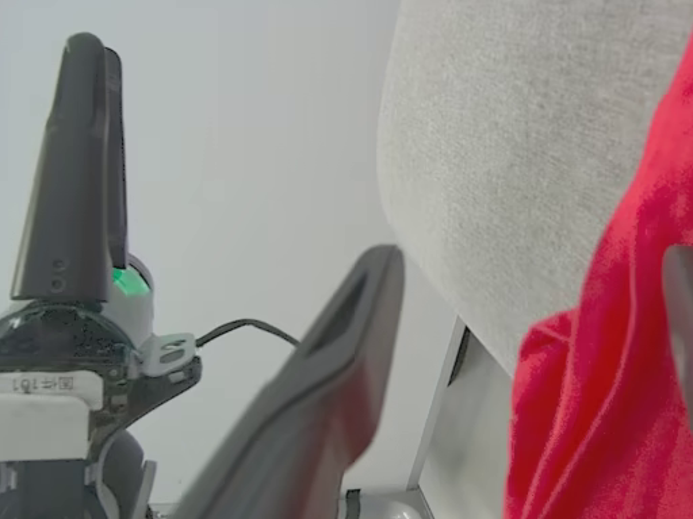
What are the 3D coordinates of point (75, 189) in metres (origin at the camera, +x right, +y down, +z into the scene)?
(-0.087, -0.024, 0.247)

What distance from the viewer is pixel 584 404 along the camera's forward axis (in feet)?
0.416

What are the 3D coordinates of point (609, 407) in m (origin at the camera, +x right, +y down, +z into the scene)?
(0.049, 0.029, 0.119)

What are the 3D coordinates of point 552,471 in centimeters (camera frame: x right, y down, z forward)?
(4.0, 4.3, 12.9)

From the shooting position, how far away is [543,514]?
4.95 inches

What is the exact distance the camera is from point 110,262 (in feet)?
0.821

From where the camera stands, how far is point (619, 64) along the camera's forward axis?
0.190 metres

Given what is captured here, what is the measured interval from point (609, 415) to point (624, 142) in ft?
0.326

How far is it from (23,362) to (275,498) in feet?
0.612

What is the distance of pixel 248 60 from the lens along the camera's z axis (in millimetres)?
658

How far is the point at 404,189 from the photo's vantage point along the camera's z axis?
0.394m

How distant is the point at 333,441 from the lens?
0.273 ft

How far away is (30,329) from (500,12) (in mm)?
208

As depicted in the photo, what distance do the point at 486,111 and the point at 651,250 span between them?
174 mm

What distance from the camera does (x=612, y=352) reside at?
12.4cm

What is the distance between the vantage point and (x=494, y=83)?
27.5cm
